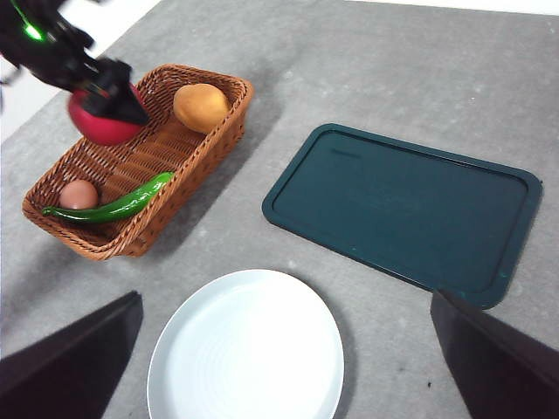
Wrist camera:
Q: Straight-line distance, gripper fingertips to the tomato?
A: Approximately 37.3 centimetres.
Q: Straight-line distance, gripper fingertips to the basket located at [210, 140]?
A: Approximately 37.4 centimetres.
Q: Straight-line distance, gripper fingertips to the green pepper?
A: Approximately 41.7 centimetres.
Q: Straight-line distance, gripper fingertips to the plate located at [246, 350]?
A: Approximately 27.8 centimetres.
